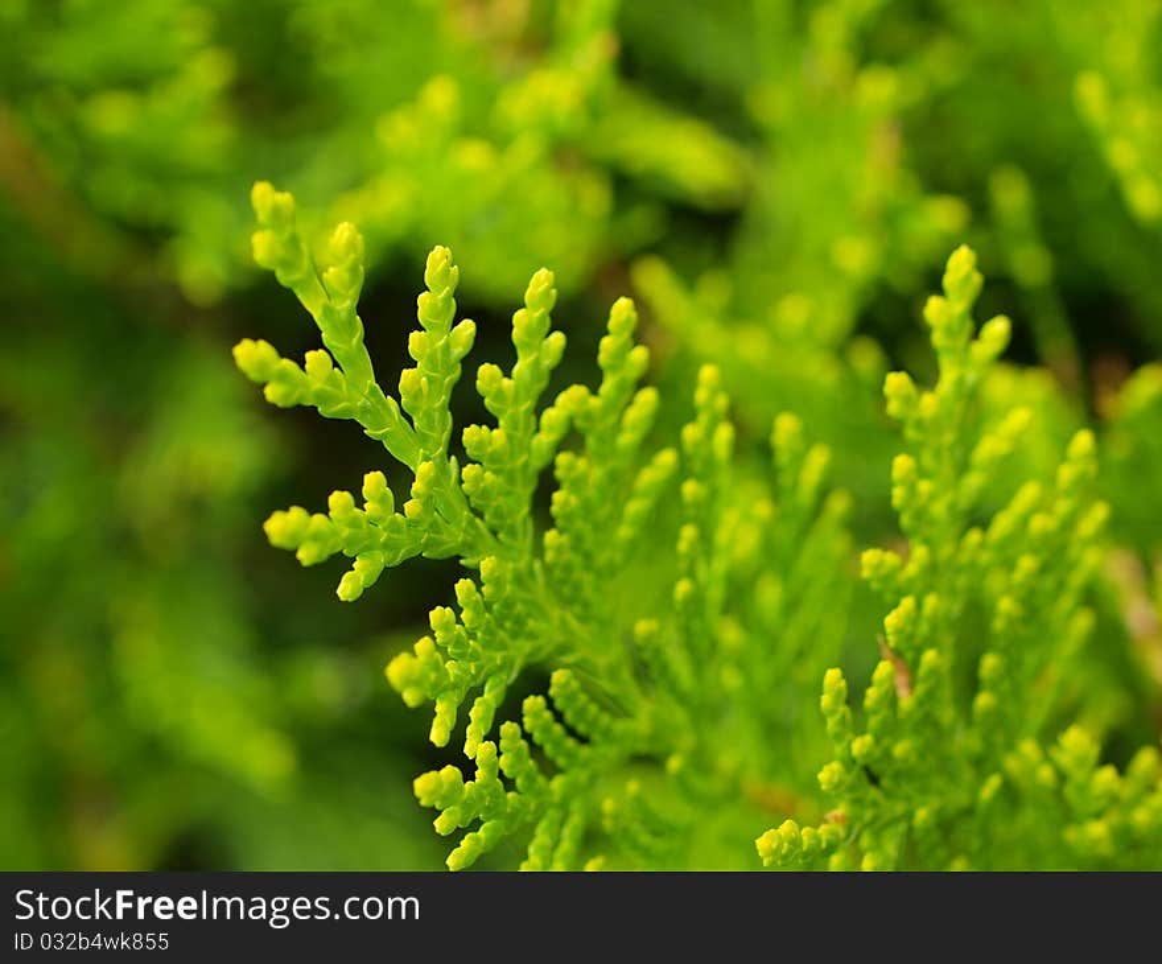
**what depth is the thuja sprig at (557,586) at
In cm, please.**
14.2 centimetres

